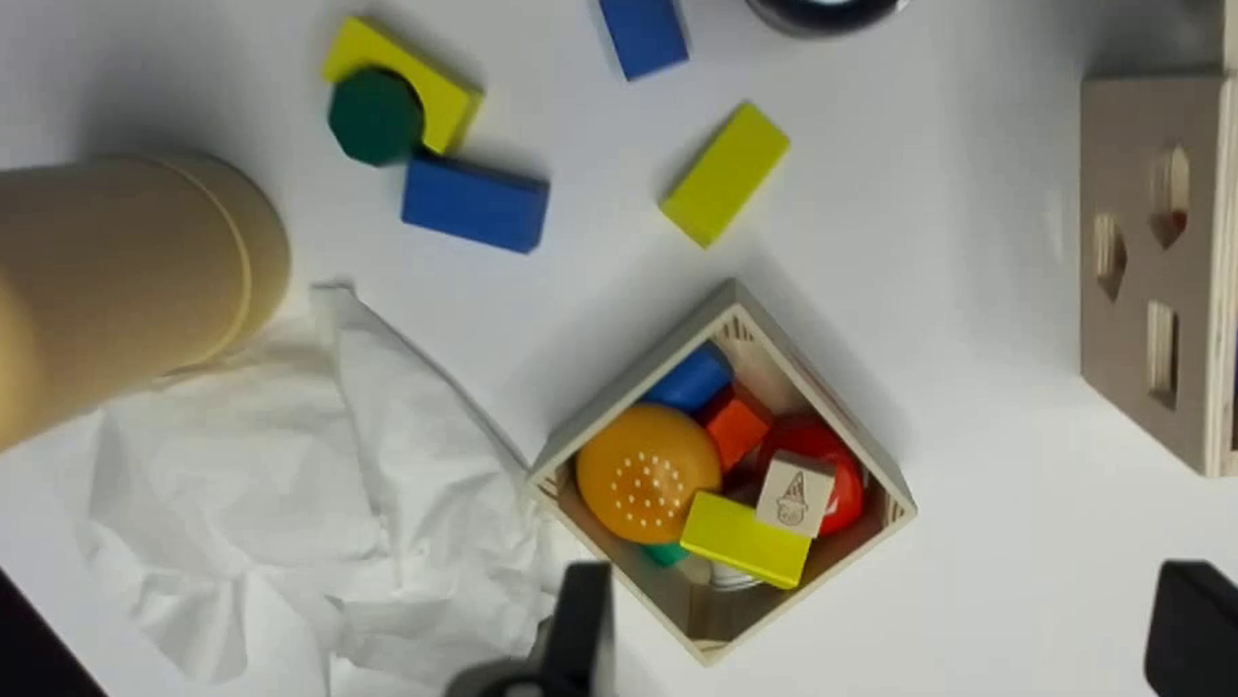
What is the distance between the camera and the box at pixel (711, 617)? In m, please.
Around 0.515 meters.
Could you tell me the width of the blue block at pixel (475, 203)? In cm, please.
Around 3.1 centimeters across.
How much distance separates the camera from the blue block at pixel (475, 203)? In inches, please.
Approximately 17.7 inches.
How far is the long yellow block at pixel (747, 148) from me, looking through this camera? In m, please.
The camera is 0.453 meters from the long yellow block at pixel (747, 148).
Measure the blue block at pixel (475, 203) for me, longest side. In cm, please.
6.3 centimeters or so.
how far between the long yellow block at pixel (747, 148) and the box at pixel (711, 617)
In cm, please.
It's about 23.0 centimeters.
